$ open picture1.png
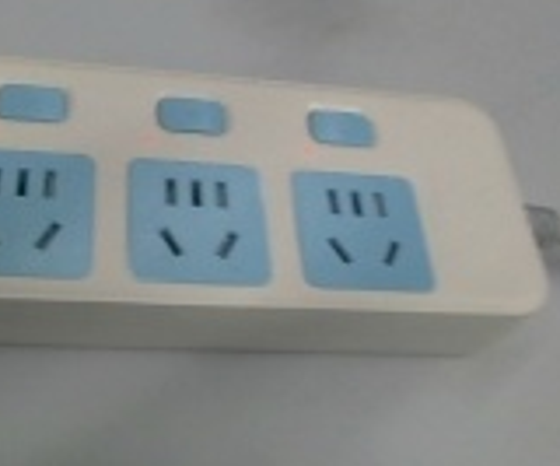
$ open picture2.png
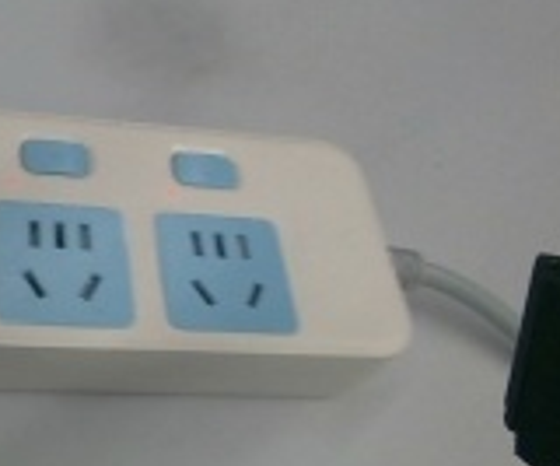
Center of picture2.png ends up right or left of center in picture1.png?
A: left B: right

B

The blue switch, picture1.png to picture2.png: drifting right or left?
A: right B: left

B

